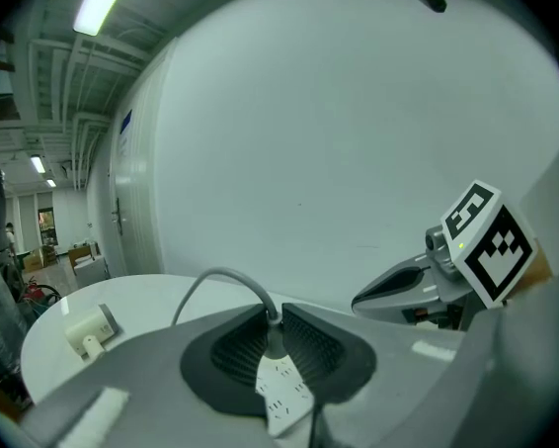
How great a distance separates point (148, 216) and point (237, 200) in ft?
2.001

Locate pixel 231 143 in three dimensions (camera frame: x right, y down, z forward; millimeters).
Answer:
(-135, -231, 388)

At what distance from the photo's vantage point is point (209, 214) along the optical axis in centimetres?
45.2

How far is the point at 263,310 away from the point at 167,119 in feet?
2.670

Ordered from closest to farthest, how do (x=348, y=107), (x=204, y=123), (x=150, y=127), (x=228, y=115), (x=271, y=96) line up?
(x=348, y=107) < (x=271, y=96) < (x=228, y=115) < (x=204, y=123) < (x=150, y=127)

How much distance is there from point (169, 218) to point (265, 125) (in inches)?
20.74

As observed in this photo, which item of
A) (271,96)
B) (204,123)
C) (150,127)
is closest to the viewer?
(271,96)

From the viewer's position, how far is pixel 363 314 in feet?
0.474

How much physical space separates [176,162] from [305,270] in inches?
23.55

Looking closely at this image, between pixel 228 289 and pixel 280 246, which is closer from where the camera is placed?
pixel 280 246

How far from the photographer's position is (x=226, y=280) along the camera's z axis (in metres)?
0.464

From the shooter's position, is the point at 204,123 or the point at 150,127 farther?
the point at 150,127

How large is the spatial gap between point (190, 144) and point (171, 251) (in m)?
0.462

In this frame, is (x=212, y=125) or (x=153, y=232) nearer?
(x=212, y=125)

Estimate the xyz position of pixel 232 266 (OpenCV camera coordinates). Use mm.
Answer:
(-148, 135, 448)

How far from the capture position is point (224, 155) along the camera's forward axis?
0.401 meters

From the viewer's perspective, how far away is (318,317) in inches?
2.92

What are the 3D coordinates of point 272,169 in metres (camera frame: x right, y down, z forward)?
(-0.018, -0.134, 0.358)

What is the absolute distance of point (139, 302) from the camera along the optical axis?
29.3cm

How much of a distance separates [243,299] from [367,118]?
534mm

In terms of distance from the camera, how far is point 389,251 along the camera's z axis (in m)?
0.288

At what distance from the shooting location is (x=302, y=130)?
0.317 meters

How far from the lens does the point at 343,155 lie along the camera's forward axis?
0.976 ft
